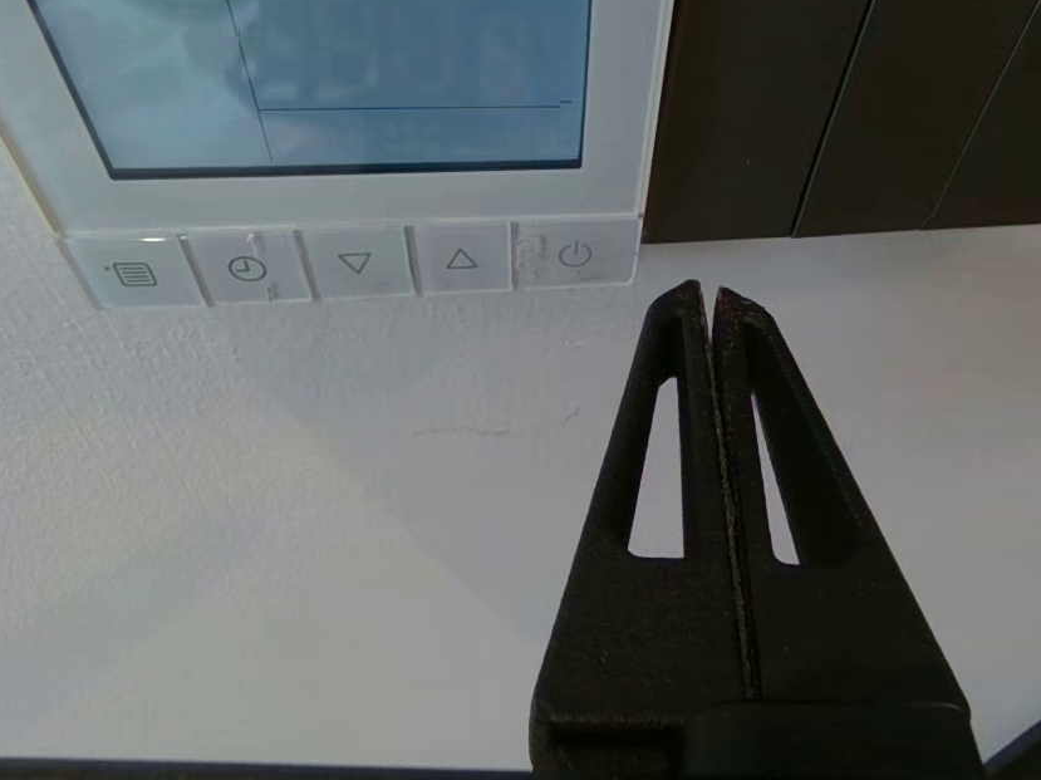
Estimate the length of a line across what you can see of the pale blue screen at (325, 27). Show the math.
True size ~ 6.1 cm
Edge pixels: (43, 27), (588, 27)
Size in pixels = 588 - 43 = 545 px
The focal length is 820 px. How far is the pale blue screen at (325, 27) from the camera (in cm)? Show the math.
Depth = focal length * true size / size in pixels = 820 * 6.1 / 545 = 9.2 cm
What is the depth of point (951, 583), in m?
0.311
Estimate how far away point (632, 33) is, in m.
0.103
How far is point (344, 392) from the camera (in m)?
0.168
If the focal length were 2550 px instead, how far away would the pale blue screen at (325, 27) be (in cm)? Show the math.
Depth = focal length * true size / size in pixels = 2550 * 6.1 / 545 = 28.5 cm
